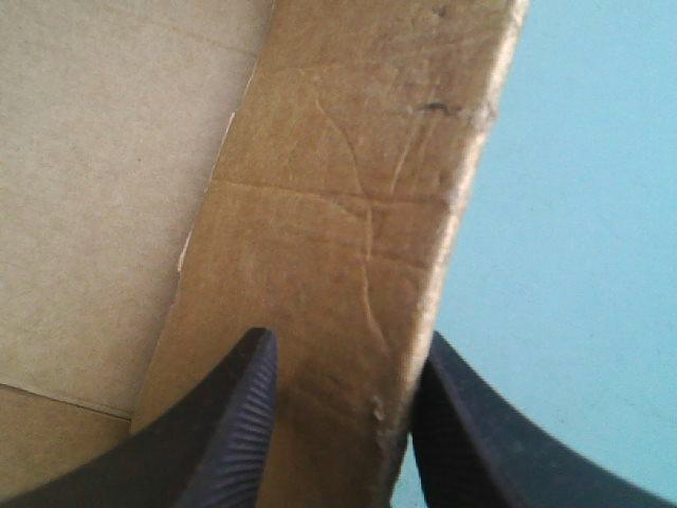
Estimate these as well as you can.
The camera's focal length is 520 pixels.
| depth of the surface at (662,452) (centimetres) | 22 |
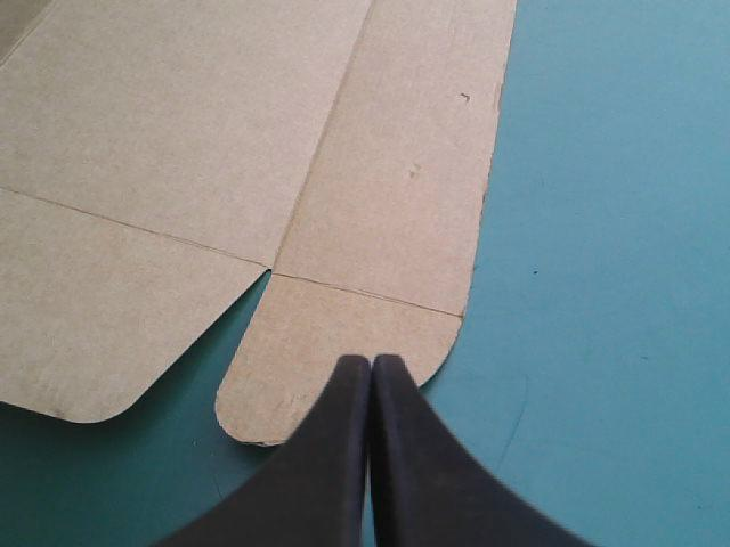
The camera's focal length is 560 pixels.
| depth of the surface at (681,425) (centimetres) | 24 |
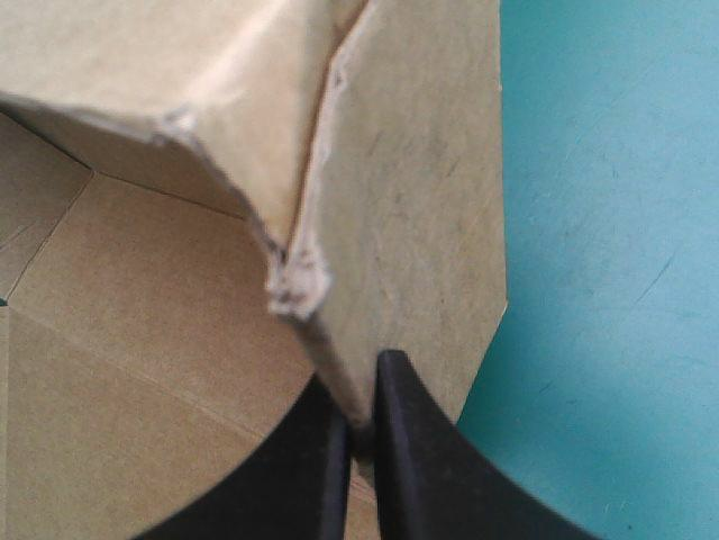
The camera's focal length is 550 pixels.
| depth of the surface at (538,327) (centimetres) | 29 |
